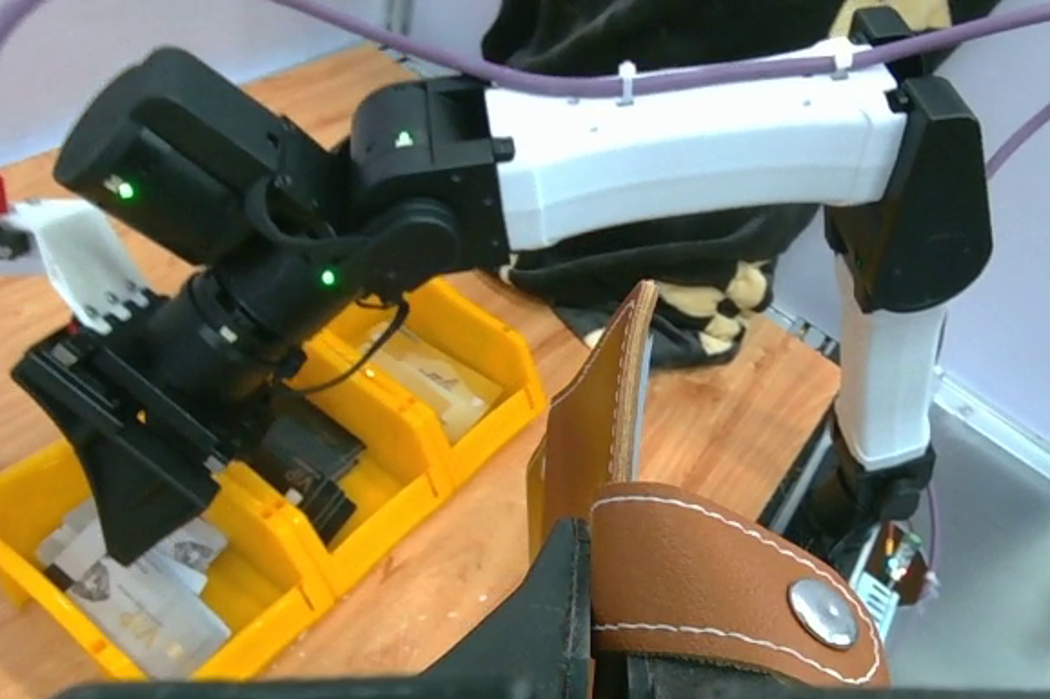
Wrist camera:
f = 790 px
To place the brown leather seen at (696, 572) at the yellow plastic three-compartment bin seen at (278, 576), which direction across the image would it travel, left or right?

left

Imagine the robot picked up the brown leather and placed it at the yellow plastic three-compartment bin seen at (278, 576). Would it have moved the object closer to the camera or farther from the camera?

farther

